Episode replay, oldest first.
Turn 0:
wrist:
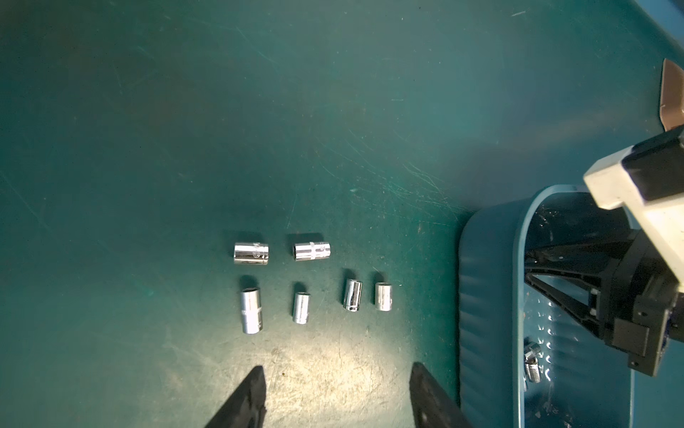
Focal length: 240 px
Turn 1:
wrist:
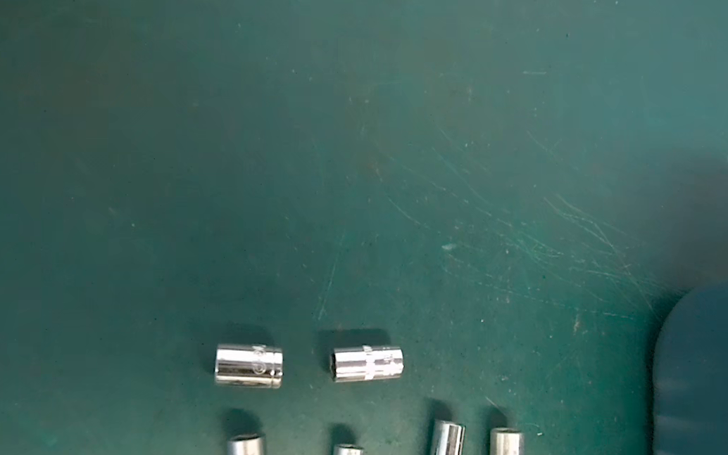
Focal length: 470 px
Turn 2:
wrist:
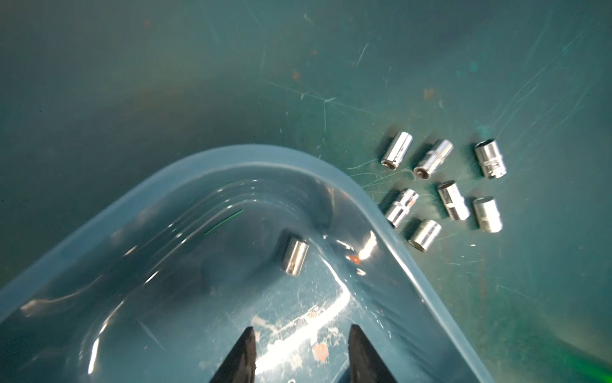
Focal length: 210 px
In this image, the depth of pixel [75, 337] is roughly 0.104 m.
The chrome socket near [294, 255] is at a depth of 0.126 m.
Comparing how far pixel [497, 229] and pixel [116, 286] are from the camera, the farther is pixel [497, 229].
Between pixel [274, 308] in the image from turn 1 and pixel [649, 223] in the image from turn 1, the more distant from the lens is pixel [649, 223] in the image from turn 1.
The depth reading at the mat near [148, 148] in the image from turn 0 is 0.139 m.
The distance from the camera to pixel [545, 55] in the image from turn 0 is 0.271 m.
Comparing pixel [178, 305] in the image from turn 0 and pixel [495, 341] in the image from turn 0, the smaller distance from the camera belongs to pixel [178, 305] in the image from turn 0.
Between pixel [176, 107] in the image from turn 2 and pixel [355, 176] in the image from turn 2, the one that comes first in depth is pixel [176, 107] in the image from turn 2.
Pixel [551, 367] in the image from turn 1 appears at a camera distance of 0.191 m.
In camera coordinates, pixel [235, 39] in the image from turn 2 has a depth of 0.116 m.
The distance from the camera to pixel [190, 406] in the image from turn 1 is 0.155 m.
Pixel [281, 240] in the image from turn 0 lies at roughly 0.167 m from the camera.
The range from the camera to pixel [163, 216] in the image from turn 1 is 0.163 m.
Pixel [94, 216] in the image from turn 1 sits 0.158 m from the camera.
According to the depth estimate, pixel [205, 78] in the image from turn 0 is 0.149 m from the camera.
